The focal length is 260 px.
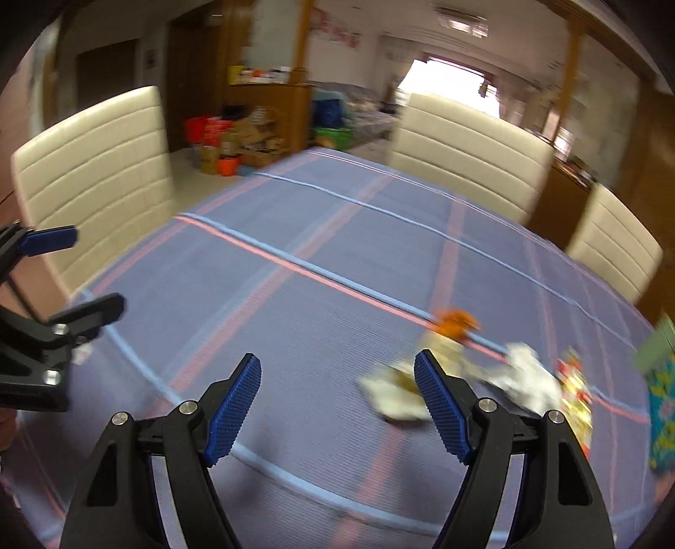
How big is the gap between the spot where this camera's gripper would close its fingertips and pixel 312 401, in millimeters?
57

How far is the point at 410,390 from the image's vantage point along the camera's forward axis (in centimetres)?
16.1

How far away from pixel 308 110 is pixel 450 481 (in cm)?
245.7

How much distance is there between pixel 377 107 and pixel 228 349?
18.541ft

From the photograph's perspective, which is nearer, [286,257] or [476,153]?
[286,257]

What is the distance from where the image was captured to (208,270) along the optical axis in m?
0.234

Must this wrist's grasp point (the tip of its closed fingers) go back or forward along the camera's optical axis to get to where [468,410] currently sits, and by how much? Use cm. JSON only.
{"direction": "back", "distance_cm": 5.8}

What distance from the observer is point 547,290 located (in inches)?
11.76

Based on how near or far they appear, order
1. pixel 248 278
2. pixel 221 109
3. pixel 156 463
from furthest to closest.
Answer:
1. pixel 221 109
2. pixel 248 278
3. pixel 156 463

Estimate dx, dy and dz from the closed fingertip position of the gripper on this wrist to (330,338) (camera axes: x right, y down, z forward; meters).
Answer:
(-0.006, 0.004, 0.073)

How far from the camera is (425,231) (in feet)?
1.113

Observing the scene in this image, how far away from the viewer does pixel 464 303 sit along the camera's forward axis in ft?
0.826

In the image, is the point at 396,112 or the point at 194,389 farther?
the point at 396,112

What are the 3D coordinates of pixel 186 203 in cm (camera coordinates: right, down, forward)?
(-119.5, -65.9, 173.2)

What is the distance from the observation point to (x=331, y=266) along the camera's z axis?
0.262 meters

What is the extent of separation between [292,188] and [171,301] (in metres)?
0.253

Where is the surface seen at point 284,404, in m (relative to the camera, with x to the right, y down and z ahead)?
(-0.035, 0.079, 0.159)

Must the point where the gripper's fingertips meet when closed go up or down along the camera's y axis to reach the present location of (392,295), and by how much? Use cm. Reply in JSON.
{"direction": "up", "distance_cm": 2.8}

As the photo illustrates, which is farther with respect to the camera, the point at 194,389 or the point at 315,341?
the point at 315,341

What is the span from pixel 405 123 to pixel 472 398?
2.140ft

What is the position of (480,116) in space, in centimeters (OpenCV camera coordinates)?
(34.9, -41.5, 45.9)

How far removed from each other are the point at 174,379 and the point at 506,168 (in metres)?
0.723

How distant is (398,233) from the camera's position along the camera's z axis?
325 millimetres

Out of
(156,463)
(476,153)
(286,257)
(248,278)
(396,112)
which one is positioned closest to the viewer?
(156,463)

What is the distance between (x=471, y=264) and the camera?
0.304 meters

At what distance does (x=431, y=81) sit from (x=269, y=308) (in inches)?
244.24

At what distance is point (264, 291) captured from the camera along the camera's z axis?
22.7 cm
